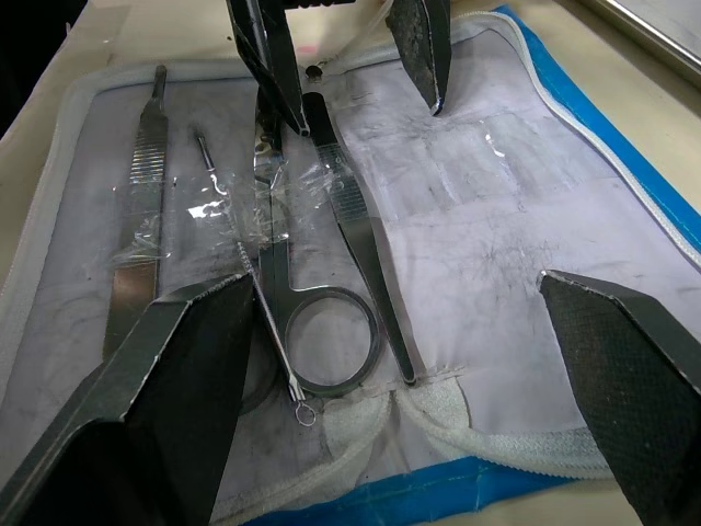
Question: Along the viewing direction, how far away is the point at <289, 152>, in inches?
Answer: The camera is 5.7 inches from the point at <289, 152>.

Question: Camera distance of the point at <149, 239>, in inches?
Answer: The camera is 4.8 inches from the point at <149, 239>.

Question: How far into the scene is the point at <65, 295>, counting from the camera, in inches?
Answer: Looks like 4.5 inches.

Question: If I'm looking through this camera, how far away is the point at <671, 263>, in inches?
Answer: It's roughly 4.3 inches from the lens.

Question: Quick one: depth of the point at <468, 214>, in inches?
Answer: About 4.9 inches from the camera.

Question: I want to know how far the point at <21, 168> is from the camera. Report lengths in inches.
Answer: About 6.0 inches.

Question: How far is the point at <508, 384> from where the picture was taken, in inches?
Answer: Maybe 3.6 inches.

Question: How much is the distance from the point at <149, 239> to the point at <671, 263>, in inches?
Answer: About 5.5 inches.

